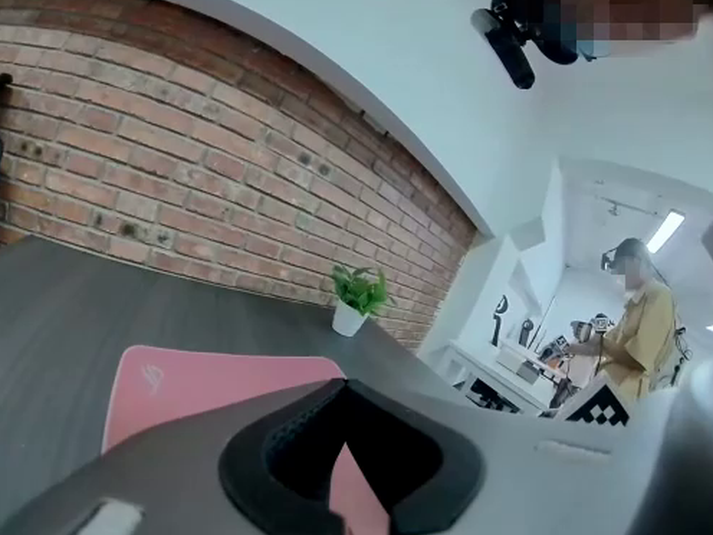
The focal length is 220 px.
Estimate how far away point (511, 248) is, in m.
1.18
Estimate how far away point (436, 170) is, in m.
0.76
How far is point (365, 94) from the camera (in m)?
0.49
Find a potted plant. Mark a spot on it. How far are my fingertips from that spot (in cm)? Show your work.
Where the fingertips would meet: at (357, 376), depth ≈ 11.0 cm
Potted plant: at (361, 295), depth ≈ 65.2 cm
Forward = object depth − fingertip depth = 65.2 − 11.0 = 54.2 cm
Right of the fingertips ≈ 4.9 cm
Down from the fingertips ≈ 0.2 cm
Total distance = √(forward² + right² + down²) = √(54.2² + 4.9² + 0.2²) = 54.4 cm
